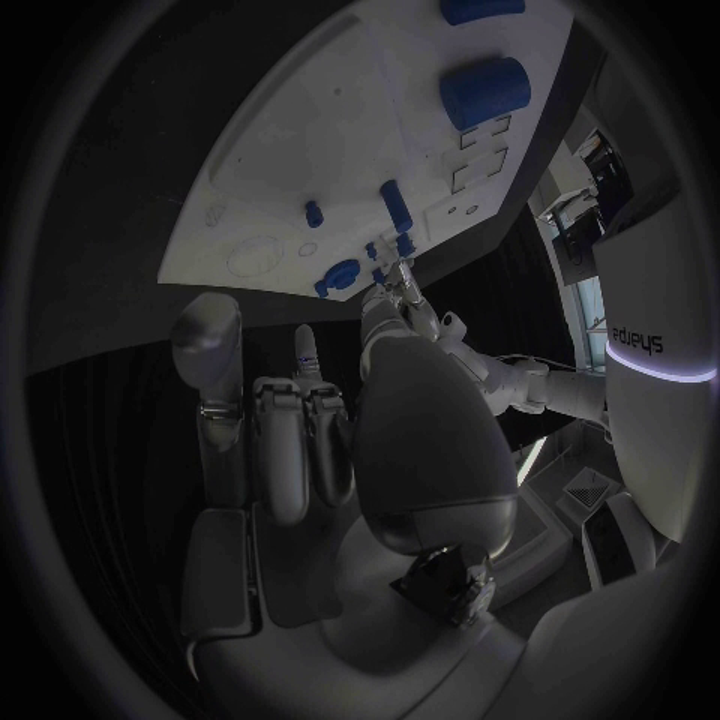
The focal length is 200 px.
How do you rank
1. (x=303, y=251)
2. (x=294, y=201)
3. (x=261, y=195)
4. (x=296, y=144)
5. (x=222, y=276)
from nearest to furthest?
(x=296, y=144) → (x=261, y=195) → (x=294, y=201) → (x=222, y=276) → (x=303, y=251)

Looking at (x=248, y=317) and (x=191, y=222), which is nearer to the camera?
(x=191, y=222)

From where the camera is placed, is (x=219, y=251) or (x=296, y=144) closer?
(x=296, y=144)

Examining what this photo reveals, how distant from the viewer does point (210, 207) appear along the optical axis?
0.109 m

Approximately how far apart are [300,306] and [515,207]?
50.4 cm

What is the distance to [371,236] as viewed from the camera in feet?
0.843

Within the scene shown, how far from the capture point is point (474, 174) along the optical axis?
0.159 metres

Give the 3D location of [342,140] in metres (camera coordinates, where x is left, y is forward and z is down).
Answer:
(0.008, 0.100, -0.112)

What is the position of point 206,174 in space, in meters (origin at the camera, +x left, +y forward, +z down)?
(0.094, 0.086, -0.094)

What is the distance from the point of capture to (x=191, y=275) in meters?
0.155

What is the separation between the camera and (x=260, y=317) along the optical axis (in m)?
0.344

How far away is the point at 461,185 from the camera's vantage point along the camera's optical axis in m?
0.171

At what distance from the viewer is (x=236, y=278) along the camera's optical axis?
20.4 centimetres

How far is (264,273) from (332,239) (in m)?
0.090

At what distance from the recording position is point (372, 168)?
13.2 cm

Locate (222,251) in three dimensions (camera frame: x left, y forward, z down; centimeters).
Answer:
(12.4, 15.5, -8.1)

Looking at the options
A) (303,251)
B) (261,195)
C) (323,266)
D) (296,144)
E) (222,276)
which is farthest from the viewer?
(323,266)

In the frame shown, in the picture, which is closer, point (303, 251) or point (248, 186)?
point (248, 186)

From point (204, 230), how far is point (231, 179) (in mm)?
57

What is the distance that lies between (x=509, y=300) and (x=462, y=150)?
47.92 inches

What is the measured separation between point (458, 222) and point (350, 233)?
204 millimetres

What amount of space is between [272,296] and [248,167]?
22.2 centimetres

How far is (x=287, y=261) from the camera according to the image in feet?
0.747
